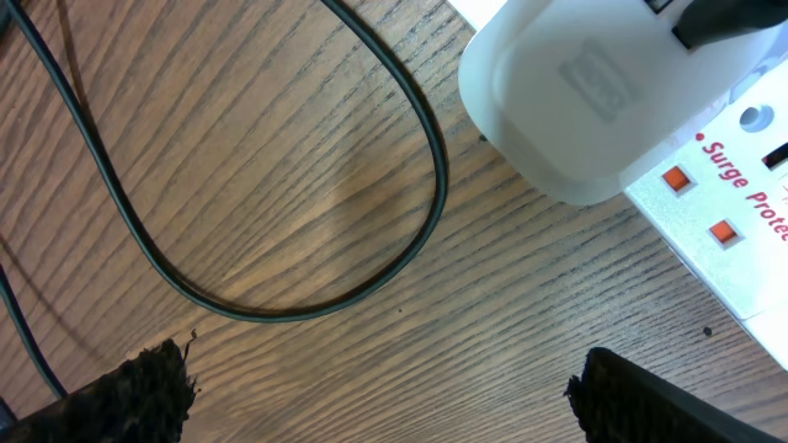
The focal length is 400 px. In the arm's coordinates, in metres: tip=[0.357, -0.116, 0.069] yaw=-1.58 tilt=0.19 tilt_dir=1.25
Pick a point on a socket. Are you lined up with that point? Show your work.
Socket: at (727, 234)
Where the gripper would land: (425, 238)
Offset right in the picture ~ 0.092 m
Offset up in the picture ~ 0.021 m
Picture right, in the arm's axes = (cos(yaw), sin(yaw)) = (cos(-1.58), sin(-1.58)) = (-0.009, -1.000)
Picture up, in the arm's axes = (-sin(yaw), cos(yaw)) = (1.000, -0.009)
Move = offset right * picture right + offset up * picture up = 0.092 * (-0.009, -1.000) + 0.021 * (1.000, -0.009) = (0.020, -0.092) m
Target = tip + move = (0.357, -0.116) + (0.020, -0.092) = (0.377, -0.208) m
Length of the move = sqrt(0.020**2 + (-0.092)**2) = 0.094 m
Lined up (within 0.02 m)? 0.094 >= 0.02, so no
